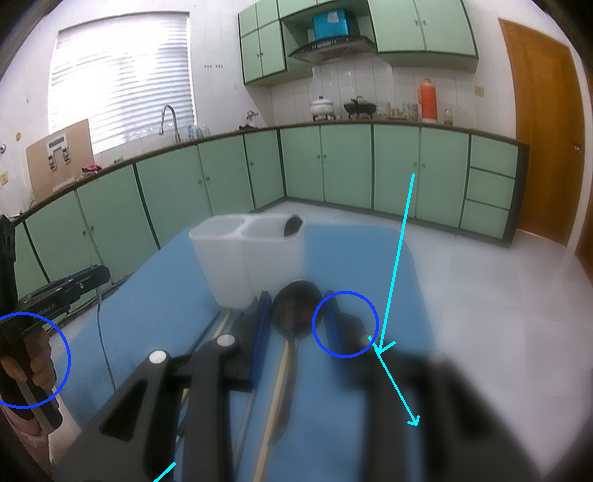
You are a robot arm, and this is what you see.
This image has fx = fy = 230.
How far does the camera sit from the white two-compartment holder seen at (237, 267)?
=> It's about 0.29 metres away.
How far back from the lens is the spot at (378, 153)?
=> 1.53 metres.
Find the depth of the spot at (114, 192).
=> The depth is 1.04 metres.
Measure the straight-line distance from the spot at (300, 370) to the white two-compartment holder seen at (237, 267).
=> Around 0.15 metres, point to point.
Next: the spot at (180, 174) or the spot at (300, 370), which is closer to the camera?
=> The spot at (300, 370), I think.
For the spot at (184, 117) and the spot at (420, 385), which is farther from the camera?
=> The spot at (184, 117) is further away.
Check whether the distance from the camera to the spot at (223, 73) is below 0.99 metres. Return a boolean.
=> False
